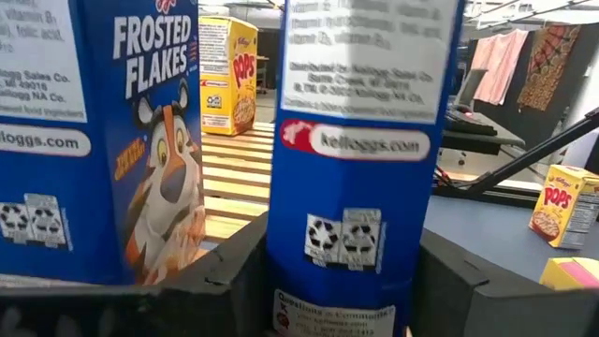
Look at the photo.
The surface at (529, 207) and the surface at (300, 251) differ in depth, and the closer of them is the surface at (300, 251).
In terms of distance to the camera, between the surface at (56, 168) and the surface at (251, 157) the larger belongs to the surface at (251, 157).
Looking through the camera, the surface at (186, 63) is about 4.6 in away.
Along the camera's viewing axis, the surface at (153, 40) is 3.5 in out.
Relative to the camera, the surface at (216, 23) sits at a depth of 12.0 in.
